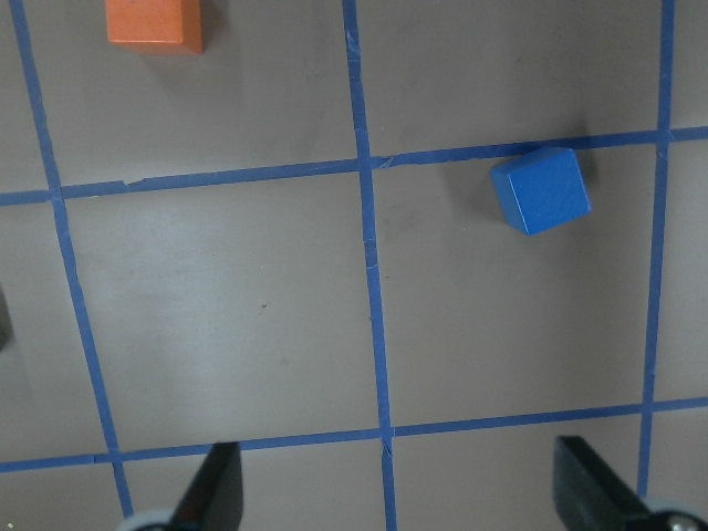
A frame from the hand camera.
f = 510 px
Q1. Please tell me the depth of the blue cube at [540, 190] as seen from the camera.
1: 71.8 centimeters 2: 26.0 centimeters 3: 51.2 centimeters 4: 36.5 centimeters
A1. 4

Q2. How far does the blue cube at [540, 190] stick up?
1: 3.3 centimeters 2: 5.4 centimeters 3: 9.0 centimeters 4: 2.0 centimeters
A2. 2

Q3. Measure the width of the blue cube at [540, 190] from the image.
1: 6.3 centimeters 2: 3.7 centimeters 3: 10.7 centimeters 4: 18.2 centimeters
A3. 1

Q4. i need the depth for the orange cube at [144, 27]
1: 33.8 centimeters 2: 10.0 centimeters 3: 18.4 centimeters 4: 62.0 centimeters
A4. 1

